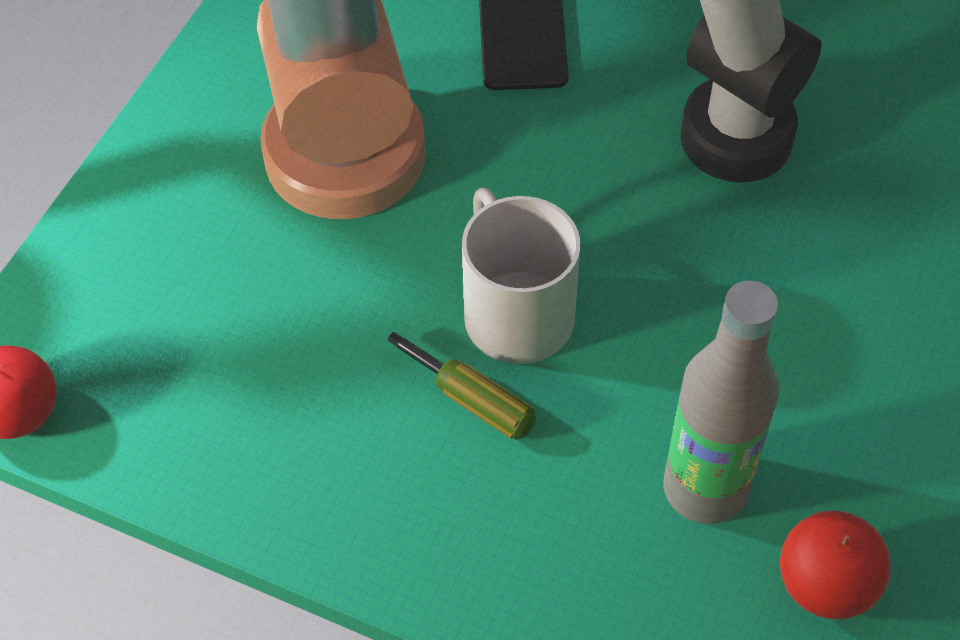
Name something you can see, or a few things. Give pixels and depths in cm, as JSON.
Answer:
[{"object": "mug", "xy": [519, 259], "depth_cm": 116.4}]

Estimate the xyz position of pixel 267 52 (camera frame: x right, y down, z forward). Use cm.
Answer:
(-15.8, -19.9, 114.5)

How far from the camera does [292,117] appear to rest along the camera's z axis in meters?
1.111

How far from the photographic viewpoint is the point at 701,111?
122.4 cm

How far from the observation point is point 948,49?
1.304 meters

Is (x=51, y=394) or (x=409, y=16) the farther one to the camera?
(x=409, y=16)

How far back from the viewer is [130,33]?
232.5cm

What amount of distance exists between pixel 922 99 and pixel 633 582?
0.502 metres

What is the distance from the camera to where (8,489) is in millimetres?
1907

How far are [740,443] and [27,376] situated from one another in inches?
19.29

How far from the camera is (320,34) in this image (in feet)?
3.521

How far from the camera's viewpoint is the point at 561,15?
4.328 ft

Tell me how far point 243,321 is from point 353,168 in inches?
5.79

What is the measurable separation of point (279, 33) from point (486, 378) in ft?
0.940

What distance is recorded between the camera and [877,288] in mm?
1172

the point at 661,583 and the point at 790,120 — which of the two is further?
the point at 790,120

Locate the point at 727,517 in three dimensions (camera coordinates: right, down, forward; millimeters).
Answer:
(171, 136, 1062)

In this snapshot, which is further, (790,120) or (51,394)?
(790,120)
